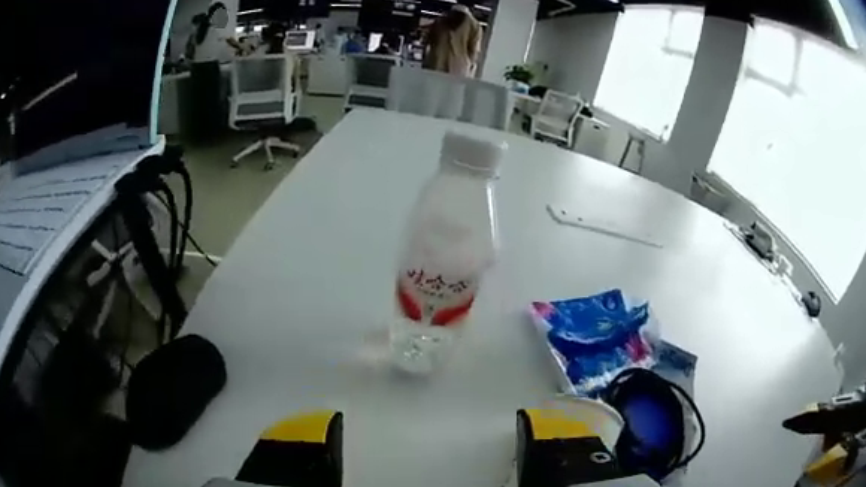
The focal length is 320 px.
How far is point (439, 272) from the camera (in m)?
0.17
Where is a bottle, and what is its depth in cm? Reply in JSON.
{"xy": [453, 224], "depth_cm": 15.5}
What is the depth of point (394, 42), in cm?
215.7
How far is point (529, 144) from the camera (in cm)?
89.3
